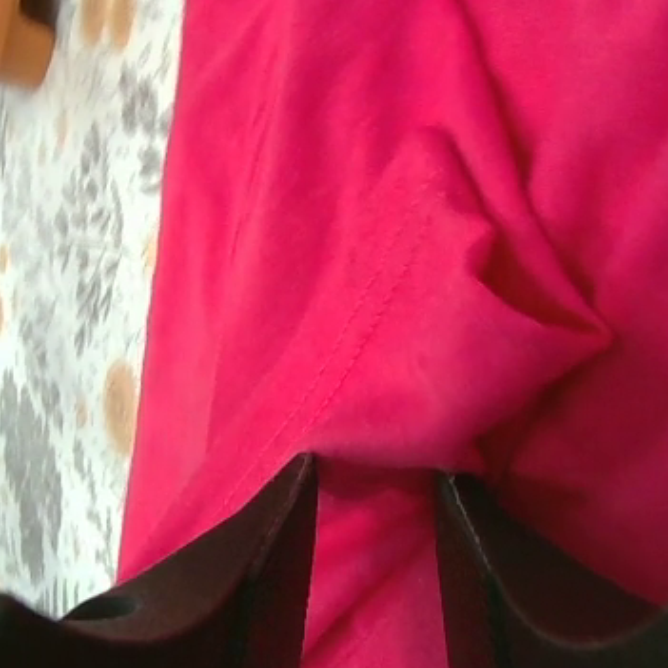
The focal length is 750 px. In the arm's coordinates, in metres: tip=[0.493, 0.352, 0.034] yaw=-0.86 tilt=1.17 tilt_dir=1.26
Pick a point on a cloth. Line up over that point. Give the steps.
Cloth: at (585, 208)
Spot straight below the gripper: (374, 470)
Offset right in the picture ≈ 0.043 m
Offset up in the picture ≈ 0.045 m
Picture right, in the arm's axes = (cos(yaw), sin(yaw)) = (cos(-0.86), sin(-0.86)) = (0.652, -0.758)
Picture up, in the arm's axes = (-sin(yaw), cos(yaw)) = (0.758, 0.652)
Move = offset right * picture right + offset up * picture up = 0.043 * (0.652, -0.758) + 0.045 * (0.758, 0.652) = (0.062, -0.003) m
Goal = tip + move = (0.493, 0.352) + (0.062, -0.003) = (0.555, 0.349) m
Length of the move = sqrt(0.062^2 + (-0.003)^2) = 0.062 m
Lined up before moving (within 0.02 m)? 0.062 >= 0.02, so no
